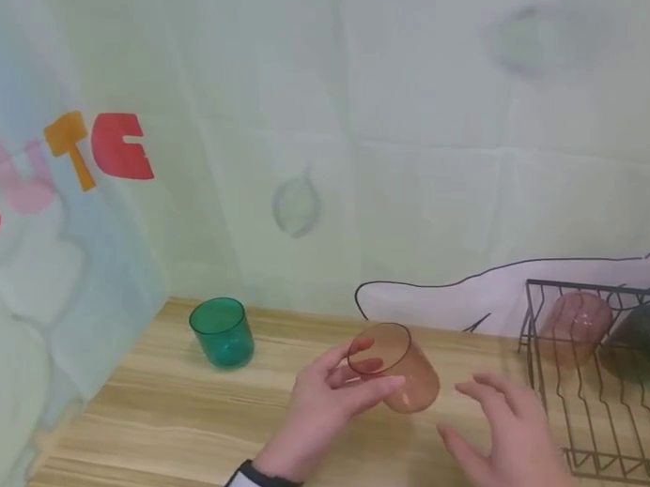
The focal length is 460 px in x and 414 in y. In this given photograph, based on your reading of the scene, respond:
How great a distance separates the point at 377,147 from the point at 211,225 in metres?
0.28

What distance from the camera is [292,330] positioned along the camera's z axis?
0.76 metres

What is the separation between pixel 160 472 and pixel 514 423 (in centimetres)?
41.9

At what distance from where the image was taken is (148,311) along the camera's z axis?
2.404 ft

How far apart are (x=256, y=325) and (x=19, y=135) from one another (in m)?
0.43

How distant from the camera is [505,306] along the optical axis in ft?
2.12

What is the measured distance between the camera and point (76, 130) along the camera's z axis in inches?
22.17

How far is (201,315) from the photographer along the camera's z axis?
2.031 feet

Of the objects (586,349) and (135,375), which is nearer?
(586,349)

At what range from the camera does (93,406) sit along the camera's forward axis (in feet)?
2.04

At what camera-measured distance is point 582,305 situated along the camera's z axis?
1.918ft

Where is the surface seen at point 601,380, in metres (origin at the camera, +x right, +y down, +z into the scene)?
(0.359, 0.198, 0.557)

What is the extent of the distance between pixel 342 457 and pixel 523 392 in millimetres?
250

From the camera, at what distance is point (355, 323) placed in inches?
28.70

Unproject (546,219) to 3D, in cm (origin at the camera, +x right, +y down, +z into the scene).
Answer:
(26.7, -3.3, 53.7)

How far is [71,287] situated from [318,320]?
0.34m

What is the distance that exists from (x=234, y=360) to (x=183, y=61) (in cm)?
42.1

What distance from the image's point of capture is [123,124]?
0.58 metres

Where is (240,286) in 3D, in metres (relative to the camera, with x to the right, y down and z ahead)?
(-0.131, 0.075, 0.727)

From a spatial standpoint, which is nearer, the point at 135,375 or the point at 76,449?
the point at 76,449
